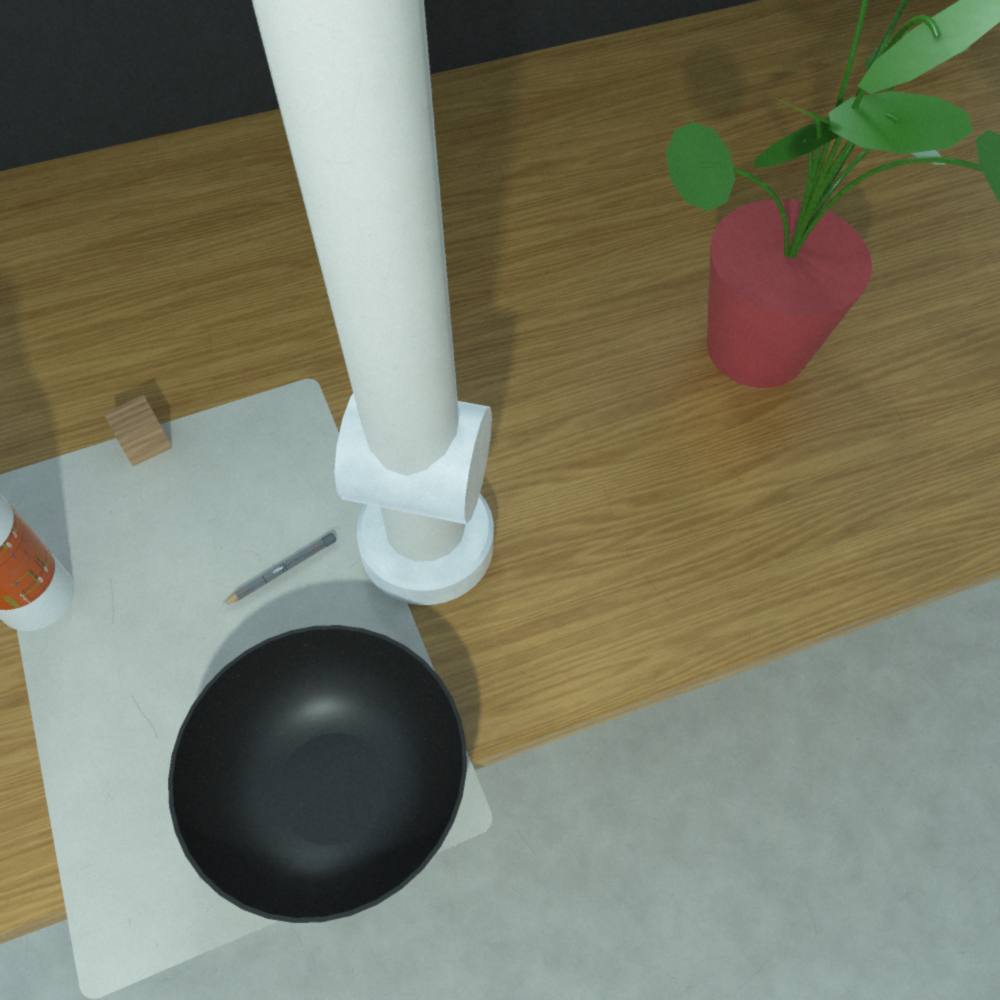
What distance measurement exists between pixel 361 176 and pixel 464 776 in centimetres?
39.3

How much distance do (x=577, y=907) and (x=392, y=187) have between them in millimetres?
1234

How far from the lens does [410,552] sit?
743mm

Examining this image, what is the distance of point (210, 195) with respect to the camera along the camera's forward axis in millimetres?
1009

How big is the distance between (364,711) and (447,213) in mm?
536

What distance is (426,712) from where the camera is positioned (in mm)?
692

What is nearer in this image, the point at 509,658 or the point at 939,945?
the point at 509,658

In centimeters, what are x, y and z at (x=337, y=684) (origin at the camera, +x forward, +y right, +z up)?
(71.5, -12.1, -13.7)

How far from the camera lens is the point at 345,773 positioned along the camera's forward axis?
699 mm

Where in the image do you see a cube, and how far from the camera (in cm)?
[137,430], 81.2 cm

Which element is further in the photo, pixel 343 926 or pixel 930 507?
pixel 343 926

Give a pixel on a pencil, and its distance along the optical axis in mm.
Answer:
(281, 568), 779 mm

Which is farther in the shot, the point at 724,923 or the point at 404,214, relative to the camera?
the point at 724,923

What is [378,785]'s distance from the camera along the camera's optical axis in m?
0.695

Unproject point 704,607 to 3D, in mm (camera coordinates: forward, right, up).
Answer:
(774, 164, -86)

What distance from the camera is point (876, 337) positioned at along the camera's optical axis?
0.918 meters

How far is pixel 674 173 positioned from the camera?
2.383ft

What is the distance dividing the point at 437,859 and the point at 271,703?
826 mm

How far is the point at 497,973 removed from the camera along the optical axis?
1356 millimetres
